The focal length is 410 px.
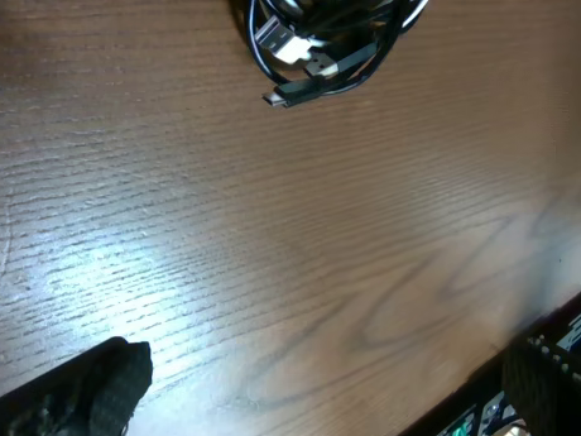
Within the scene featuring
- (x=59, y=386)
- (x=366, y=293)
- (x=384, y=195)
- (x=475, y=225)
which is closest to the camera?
(x=59, y=386)

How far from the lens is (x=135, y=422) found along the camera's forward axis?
8.64 inches

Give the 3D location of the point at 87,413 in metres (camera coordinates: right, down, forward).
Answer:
(-0.040, 0.039, 0.084)

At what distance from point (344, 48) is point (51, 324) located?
175mm

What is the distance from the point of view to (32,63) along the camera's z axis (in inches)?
5.72

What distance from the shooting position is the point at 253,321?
239 mm

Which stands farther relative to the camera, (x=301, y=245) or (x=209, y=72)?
(x=301, y=245)

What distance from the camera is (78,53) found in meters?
0.15

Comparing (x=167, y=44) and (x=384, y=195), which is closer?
(x=167, y=44)

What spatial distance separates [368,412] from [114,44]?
1.071ft

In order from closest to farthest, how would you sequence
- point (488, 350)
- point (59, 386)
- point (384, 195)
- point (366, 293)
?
point (59, 386)
point (384, 195)
point (366, 293)
point (488, 350)

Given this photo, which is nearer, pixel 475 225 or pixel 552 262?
pixel 475 225

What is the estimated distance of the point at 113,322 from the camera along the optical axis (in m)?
0.19

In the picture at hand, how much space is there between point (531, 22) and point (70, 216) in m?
0.32

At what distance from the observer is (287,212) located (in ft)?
0.73

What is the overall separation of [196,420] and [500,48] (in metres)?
0.31

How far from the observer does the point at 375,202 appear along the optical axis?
0.26 metres

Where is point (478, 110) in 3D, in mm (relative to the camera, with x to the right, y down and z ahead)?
(135, -77, 282)

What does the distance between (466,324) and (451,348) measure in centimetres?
2.8

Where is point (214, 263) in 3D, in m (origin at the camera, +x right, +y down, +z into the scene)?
(-0.038, 0.023, 0.211)

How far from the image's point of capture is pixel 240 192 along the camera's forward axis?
0.670 feet

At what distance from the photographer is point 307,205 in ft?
0.75

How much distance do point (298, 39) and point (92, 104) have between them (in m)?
0.09
